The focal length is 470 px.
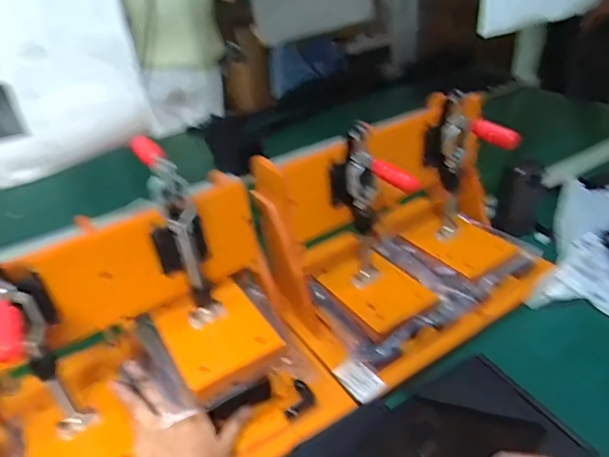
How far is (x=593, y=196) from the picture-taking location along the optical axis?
2.550 feet

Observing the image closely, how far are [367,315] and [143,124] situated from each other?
1.141 feet

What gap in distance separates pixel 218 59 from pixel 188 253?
188.2cm

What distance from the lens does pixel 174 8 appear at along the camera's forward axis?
1.89 meters

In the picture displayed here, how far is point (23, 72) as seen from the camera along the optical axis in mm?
442

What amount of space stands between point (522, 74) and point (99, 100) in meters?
1.26

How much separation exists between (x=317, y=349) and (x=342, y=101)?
29.06 inches

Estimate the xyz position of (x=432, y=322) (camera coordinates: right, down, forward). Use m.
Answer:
(0.163, 0.119, 0.600)

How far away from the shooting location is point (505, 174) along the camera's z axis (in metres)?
0.75

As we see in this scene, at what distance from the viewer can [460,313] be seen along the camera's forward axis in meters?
0.62

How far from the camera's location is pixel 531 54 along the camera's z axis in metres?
1.22

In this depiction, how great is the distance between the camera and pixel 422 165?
2.215ft

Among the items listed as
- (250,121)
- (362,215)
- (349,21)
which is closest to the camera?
(362,215)

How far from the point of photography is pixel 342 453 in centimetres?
46.1

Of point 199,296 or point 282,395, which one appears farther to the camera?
point 282,395

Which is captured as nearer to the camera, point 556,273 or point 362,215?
point 362,215

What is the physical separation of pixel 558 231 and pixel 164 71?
174.7cm

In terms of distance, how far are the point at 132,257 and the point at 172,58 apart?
1.78 metres

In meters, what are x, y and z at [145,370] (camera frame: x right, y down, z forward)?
(-0.176, 0.158, 0.523)

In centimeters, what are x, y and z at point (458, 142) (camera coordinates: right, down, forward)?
(20.8, -11.6, 63.4)

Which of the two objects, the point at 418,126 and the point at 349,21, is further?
the point at 349,21

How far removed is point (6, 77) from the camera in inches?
17.21

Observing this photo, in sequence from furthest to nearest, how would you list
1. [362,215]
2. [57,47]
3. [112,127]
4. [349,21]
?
[349,21] → [362,215] → [112,127] → [57,47]
